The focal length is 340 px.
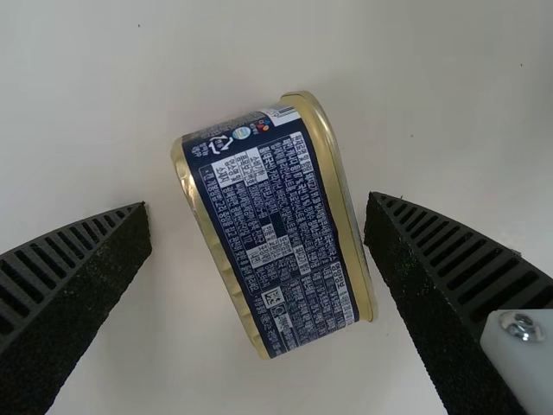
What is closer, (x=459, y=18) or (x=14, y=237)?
(x=14, y=237)

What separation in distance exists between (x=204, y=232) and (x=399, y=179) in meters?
0.124

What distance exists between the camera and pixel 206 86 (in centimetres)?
14.7

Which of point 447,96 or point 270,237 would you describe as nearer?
point 270,237

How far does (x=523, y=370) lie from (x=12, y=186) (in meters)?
0.173

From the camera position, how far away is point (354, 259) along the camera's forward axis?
12.7cm

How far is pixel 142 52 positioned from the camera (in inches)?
5.34

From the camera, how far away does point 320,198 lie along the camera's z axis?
0.381 ft

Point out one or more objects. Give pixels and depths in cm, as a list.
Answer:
- can (275, 238): 11.7 cm

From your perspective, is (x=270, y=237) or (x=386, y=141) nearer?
(x=270, y=237)

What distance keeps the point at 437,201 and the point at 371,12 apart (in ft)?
0.370

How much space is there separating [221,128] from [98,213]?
2.92 inches

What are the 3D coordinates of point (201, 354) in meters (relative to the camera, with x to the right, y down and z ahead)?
(-0.042, 0.082, 0.188)

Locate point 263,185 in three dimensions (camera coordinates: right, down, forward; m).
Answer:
(-0.005, -0.007, 0.111)

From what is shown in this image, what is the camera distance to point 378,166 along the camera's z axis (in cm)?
18.4

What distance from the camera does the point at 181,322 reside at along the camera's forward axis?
17.8cm

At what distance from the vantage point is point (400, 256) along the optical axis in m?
0.093

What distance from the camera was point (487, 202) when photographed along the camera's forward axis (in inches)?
8.51
